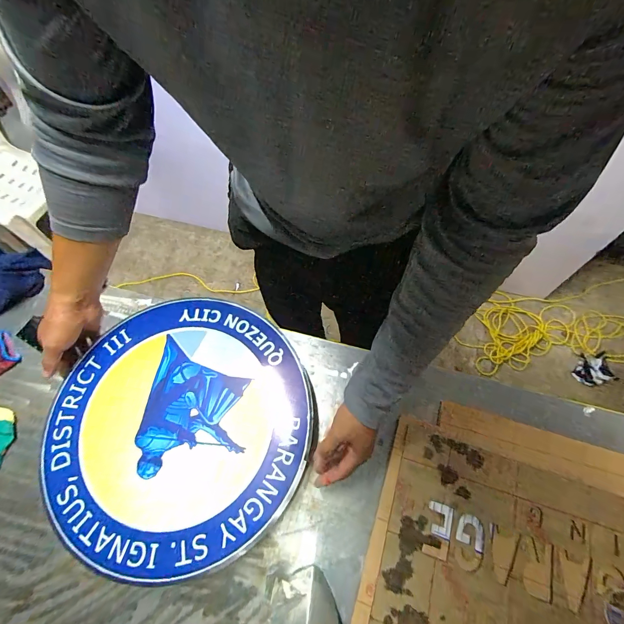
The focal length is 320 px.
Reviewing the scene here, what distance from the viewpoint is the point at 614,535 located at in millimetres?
445

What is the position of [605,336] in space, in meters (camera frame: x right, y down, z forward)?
(1.237, 0.104, 1.349)

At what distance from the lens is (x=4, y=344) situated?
58.9 cm

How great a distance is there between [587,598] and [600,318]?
1.352 m

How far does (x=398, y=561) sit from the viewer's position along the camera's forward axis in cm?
43.8

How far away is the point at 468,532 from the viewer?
0.450 meters

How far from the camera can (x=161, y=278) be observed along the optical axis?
5.070 feet

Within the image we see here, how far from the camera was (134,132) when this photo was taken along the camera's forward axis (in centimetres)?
33.6

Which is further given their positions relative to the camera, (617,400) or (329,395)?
(617,400)

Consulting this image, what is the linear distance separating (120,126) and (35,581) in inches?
24.67

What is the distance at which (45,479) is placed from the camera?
1.470ft

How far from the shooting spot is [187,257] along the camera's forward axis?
1.606 m

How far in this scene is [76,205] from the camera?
383mm

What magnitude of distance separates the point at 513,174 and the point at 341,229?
0.197 m

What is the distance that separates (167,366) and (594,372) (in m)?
1.534

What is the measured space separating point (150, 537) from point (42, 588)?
0.198 metres

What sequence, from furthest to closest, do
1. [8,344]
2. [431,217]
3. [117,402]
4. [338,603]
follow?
[8,344]
[117,402]
[338,603]
[431,217]

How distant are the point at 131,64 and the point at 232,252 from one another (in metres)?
1.288

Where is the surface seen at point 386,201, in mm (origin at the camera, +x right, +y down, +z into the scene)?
(79, -117, 341)

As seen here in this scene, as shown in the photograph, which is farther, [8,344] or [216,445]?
[8,344]

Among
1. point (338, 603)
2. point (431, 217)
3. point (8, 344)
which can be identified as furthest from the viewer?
point (8, 344)

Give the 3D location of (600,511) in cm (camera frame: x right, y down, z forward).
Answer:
(41.3, 28.5, 45.7)
